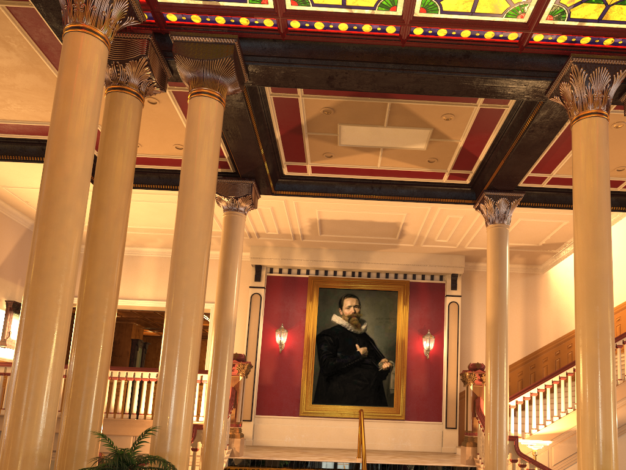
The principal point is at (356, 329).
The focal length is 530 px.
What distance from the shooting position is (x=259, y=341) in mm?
12924

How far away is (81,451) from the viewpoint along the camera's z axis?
4690 millimetres

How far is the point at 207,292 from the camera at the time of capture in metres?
13.4

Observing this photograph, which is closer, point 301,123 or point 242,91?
point 242,91

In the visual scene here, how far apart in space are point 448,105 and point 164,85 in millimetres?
3368

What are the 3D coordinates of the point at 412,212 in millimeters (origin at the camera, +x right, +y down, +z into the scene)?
(1121, -2324, 10556)

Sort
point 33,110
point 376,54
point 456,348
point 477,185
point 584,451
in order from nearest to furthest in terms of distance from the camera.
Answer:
point 584,451, point 376,54, point 33,110, point 477,185, point 456,348

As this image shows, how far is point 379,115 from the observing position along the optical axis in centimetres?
703

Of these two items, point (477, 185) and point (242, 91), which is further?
point (477, 185)

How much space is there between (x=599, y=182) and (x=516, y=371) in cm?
864

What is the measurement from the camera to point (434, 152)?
792 centimetres

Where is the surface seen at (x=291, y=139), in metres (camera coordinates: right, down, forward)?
(-0.96, -2.76, 7.72)

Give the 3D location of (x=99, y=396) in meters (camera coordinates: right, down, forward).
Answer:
(-2.32, 0.61, 4.84)

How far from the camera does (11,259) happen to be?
1125cm

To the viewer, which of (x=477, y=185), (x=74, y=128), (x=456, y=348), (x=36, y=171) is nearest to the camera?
(x=74, y=128)

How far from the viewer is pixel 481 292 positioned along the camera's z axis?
1364 cm

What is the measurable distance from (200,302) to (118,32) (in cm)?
277

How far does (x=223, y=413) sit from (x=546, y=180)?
6.28 meters

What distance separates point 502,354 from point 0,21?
7.47 metres

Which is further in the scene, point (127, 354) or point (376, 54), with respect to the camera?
point (127, 354)

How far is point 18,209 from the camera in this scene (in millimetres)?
11185

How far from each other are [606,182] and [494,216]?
10.8ft

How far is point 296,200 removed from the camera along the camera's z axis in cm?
1015
